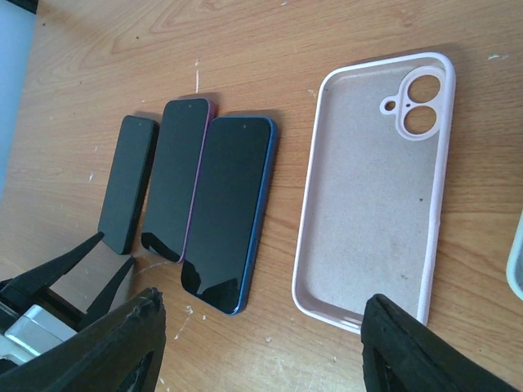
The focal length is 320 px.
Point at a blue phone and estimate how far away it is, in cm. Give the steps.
Position in the image: (231, 193)
Edges: (210, 304), (245, 116)
Apparent size = sqrt((245 - 210)**2 + (304 - 116)**2) = 191 px
Actual size ~ 14.5 cm
Depth = focal length * actual size / apparent size = 320 * 14.5 / 191 = 24.3 cm
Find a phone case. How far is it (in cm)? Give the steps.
Position in the image: (369, 224)
Edges: (356, 331), (390, 58)
Apparent size = sqrt((390 - 356)**2 + (331 - 58)**2) = 275 px
Actual size ~ 15.4 cm
Depth = focal length * actual size / apparent size = 320 * 15.4 / 275 = 17.9 cm
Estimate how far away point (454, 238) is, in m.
0.157
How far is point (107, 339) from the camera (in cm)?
6.3
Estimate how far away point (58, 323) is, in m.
0.224
